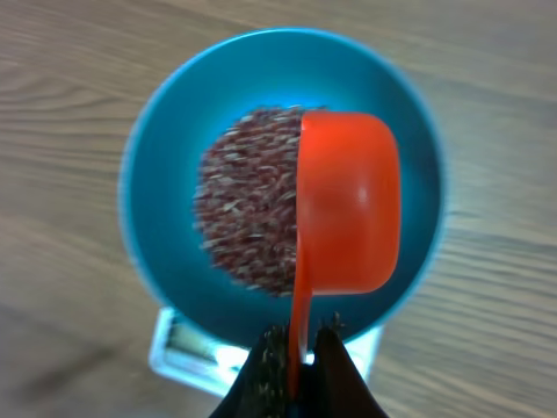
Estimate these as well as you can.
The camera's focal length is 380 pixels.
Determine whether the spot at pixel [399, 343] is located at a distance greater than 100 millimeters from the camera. yep
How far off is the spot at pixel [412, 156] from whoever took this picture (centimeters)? It's roughly 20.3 centimeters from the lens.
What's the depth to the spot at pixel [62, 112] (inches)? Its depth is about 13.2 inches.
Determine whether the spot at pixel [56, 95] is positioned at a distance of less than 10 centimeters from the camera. nope
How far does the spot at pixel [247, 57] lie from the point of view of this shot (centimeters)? 21.2 centimeters, roughly.
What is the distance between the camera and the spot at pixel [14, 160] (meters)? The spot at pixel [14, 160] sits about 0.340 meters away.
